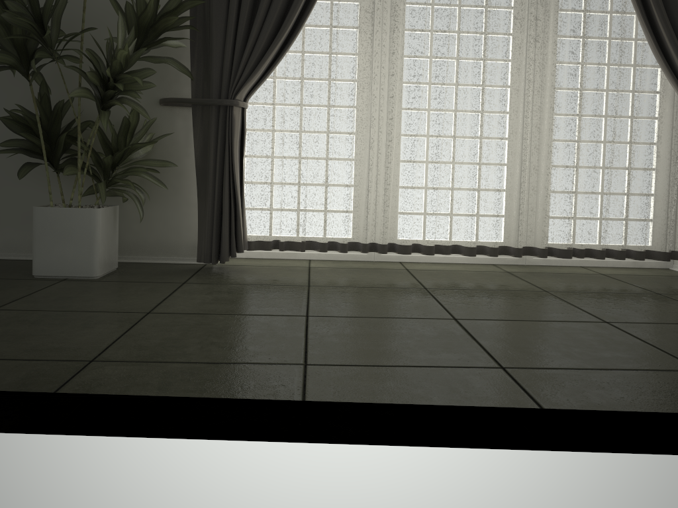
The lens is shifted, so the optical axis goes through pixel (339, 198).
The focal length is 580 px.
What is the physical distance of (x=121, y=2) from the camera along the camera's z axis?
11.2 feet

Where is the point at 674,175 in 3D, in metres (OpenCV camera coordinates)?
(2.01, -0.14, 3.50)

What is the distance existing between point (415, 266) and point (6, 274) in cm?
227

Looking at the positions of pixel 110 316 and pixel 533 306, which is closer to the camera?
pixel 110 316

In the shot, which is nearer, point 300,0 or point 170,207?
point 300,0

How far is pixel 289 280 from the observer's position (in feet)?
9.95

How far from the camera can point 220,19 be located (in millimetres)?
3206

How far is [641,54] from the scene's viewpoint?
347 cm

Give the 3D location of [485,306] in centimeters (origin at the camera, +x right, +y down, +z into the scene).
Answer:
(64, 47, 256)

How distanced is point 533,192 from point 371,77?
47.7 inches

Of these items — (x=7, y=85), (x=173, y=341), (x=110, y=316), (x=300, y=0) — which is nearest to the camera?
(x=173, y=341)

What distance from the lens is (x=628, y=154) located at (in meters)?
3.49

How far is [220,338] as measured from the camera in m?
1.94

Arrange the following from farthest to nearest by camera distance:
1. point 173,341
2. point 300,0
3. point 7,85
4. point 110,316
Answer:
point 7,85, point 300,0, point 110,316, point 173,341

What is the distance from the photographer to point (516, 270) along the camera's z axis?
11.8ft

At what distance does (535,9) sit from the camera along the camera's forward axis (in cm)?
377

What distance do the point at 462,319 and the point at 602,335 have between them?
1.67 ft

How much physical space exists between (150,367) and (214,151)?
177 cm

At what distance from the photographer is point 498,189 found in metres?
3.46

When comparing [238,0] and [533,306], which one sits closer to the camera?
[533,306]

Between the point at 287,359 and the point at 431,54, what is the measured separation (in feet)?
7.50

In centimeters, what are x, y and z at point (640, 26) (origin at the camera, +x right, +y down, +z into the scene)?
(179, -102, 346)

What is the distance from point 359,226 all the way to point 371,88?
0.83 meters
